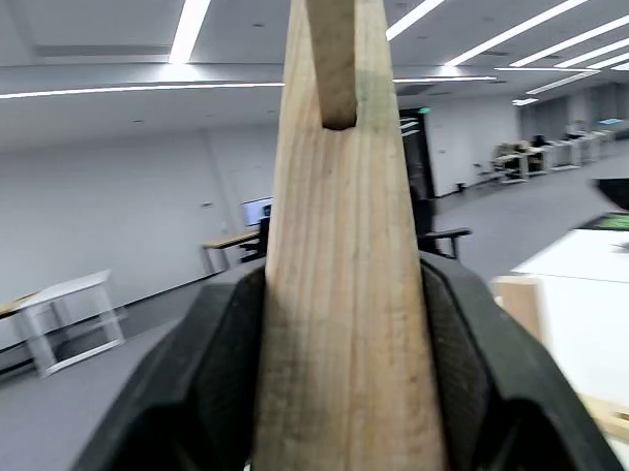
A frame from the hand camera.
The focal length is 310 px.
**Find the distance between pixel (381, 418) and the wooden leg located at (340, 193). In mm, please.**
~55 mm.

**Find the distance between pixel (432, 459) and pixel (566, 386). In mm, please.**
~31 mm.

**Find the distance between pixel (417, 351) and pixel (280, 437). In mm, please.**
~35 mm.

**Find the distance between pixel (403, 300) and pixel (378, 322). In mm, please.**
~8 mm.

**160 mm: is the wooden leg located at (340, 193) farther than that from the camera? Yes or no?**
No.

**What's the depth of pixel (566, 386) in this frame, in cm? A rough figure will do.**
~5 cm.

